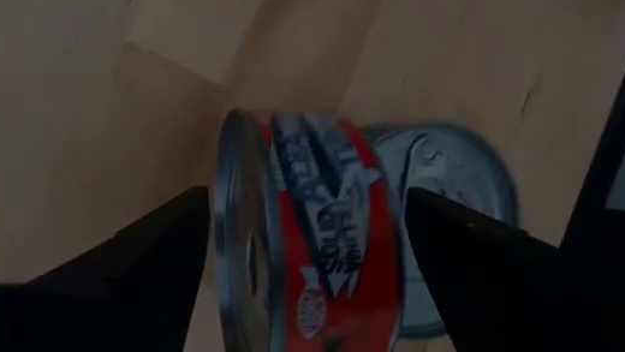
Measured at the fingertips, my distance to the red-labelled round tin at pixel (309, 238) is 2.3 cm.
